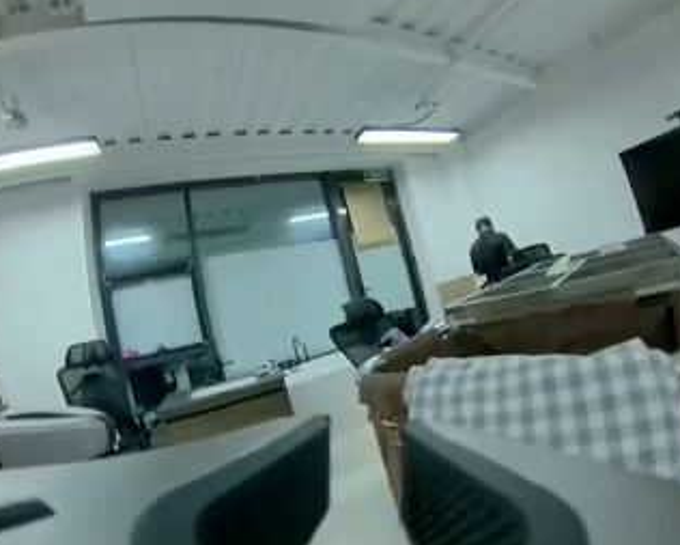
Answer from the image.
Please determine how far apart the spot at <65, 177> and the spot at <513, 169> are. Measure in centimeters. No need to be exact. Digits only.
451

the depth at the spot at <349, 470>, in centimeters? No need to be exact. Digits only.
202

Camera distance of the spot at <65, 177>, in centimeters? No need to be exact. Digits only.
240

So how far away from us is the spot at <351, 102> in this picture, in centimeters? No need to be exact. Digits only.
283

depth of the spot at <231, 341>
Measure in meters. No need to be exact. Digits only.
3.06

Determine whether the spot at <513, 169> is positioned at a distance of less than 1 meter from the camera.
no

